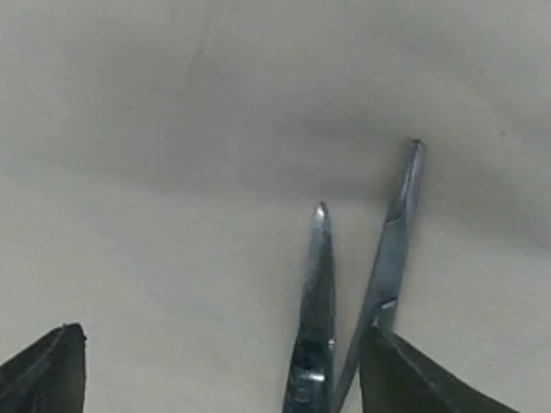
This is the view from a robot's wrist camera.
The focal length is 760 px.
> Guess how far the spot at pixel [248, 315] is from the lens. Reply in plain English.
Roughly 21.2 centimeters from the viewpoint.
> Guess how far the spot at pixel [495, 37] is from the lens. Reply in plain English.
Roughly 16.6 centimeters from the viewpoint.
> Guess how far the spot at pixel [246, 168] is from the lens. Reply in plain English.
Roughly 19.3 centimeters from the viewpoint.
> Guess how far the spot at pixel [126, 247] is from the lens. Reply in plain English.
Roughly 21.3 centimeters from the viewpoint.
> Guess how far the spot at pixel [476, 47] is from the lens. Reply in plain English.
Roughly 16.7 centimeters from the viewpoint.
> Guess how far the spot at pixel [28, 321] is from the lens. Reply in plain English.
Roughly 23.5 centimeters from the viewpoint.
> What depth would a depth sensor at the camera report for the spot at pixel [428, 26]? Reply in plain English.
Approximately 16.8 centimeters.
